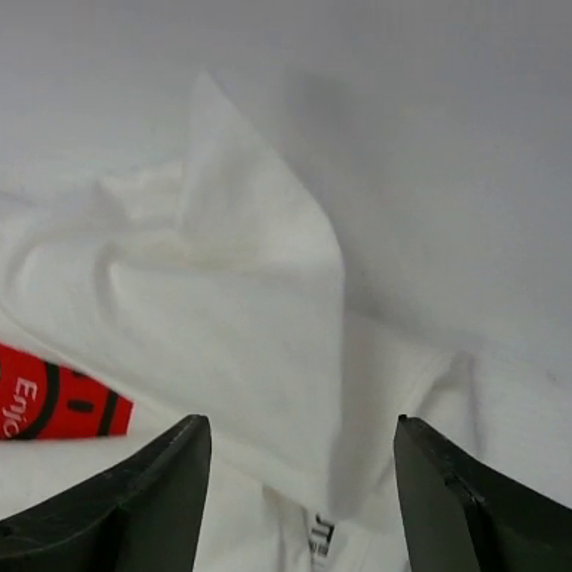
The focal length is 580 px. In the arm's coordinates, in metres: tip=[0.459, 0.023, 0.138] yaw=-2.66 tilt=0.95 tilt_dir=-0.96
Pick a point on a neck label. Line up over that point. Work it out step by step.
Neck label: pixel (320, 540)
Where the gripper would land: (352, 414)
Offset right in the picture ≈ -0.017 m
Offset up in the picture ≈ -0.061 m
Picture right, in the arm's axes = (cos(yaw), sin(yaw)) = (cos(-2.66), sin(-2.66)) = (-0.886, -0.463)
Picture up, in the arm's axes = (-sin(yaw), cos(yaw)) = (0.463, -0.886)
Move = offset right × picture right + offset up × picture up = -0.017 × (-0.886, -0.463) + (-0.061) × (0.463, -0.886) = (-0.013, 0.062) m
Target = tip + move = (0.459, 0.023) + (-0.013, 0.062) = (0.446, 0.085) m
Distance to move = √((-0.013)² + 0.062²) = 0.063 m
Lined up before moving (within 0.02 m)? 0.063 ≥ 0.02, so no
